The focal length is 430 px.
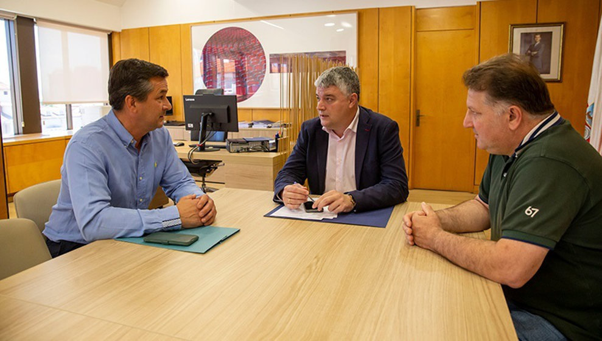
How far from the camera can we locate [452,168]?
19.4 ft

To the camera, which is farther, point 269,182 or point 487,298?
point 269,182

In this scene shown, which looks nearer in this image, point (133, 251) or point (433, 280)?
point (433, 280)

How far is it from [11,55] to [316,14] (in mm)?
4257

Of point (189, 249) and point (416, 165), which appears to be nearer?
point (189, 249)

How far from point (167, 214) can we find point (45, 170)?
203 inches

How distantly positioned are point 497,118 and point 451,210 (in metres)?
0.47

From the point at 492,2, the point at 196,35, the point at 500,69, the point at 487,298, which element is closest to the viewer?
the point at 487,298

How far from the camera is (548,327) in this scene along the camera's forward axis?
1.25m

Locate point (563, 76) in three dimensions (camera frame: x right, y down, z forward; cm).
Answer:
(326, -116, 530)

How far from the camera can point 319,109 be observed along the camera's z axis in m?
2.39

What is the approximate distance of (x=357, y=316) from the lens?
1026mm

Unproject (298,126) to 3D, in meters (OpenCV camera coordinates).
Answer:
(-0.02, -0.38, 3.72)

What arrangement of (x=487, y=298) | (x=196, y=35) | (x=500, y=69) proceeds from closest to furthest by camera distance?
(x=487, y=298) < (x=500, y=69) < (x=196, y=35)

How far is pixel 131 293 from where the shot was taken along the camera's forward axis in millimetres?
1156

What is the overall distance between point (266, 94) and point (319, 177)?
4288 mm

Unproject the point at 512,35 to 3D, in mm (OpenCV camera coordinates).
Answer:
(2656, -1698, 5367)

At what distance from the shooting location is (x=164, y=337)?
37.2 inches

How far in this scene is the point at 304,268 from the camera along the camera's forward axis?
1.31 metres

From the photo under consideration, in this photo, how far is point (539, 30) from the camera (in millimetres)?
5289

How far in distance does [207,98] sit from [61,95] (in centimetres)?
360

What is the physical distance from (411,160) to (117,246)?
4957mm

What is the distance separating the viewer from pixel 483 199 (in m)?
1.74
